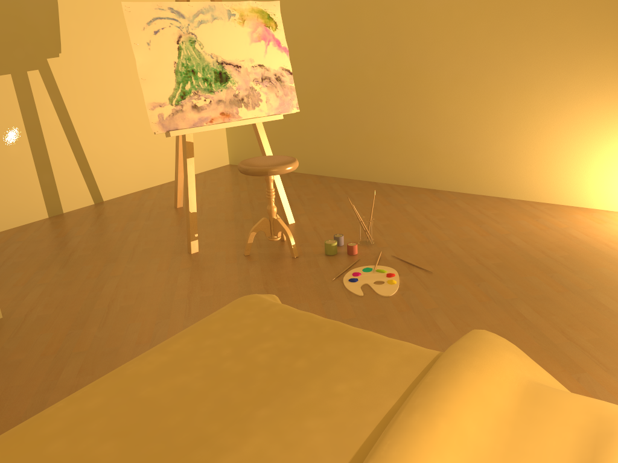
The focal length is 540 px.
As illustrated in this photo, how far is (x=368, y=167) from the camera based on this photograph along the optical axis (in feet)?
15.2

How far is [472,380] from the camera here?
1.16 m

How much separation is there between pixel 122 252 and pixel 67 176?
128cm

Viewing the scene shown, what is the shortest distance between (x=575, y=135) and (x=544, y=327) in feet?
6.16

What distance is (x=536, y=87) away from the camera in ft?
11.9

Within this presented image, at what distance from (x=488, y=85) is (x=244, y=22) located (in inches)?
69.8

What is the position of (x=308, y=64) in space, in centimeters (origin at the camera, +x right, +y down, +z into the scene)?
(-1, -147, 468)

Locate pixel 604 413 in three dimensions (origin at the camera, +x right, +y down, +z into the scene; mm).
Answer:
(611, 378, 1107)

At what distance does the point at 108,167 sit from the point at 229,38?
71.8 inches

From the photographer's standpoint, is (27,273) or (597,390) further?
(27,273)

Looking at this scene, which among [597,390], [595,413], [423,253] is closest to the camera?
[595,413]

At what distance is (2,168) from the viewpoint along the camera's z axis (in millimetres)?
3825

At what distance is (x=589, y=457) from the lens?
0.99 m

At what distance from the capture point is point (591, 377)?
192 cm

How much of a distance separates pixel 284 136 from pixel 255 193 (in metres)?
0.87

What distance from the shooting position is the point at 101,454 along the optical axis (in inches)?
42.6

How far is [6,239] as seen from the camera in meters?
3.72

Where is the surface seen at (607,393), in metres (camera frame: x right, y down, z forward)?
(1.02, 0.55, 1.83)

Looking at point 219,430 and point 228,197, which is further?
point 228,197

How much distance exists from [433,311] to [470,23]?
92.4 inches

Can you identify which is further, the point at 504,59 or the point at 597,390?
the point at 504,59

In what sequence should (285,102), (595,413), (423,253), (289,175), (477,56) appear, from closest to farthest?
1. (595,413)
2. (423,253)
3. (285,102)
4. (477,56)
5. (289,175)

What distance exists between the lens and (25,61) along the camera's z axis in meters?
3.83
